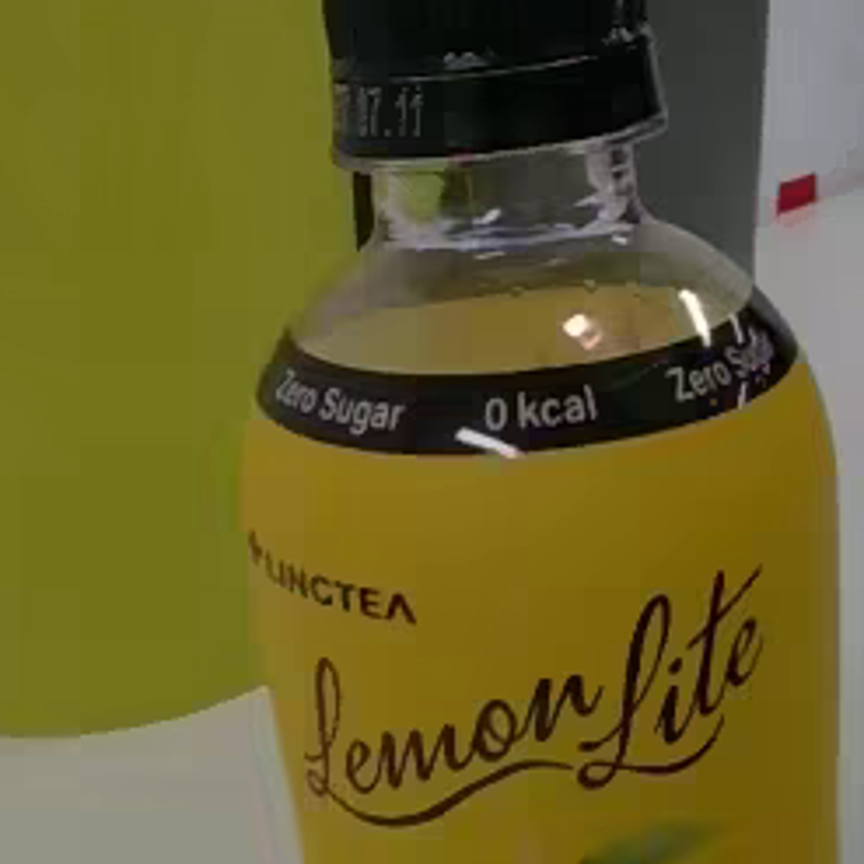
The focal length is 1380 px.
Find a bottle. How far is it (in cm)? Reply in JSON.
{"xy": [543, 760], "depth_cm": 12.6}
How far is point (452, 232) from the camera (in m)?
0.12
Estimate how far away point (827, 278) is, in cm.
71.6
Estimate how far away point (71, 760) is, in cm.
38.2
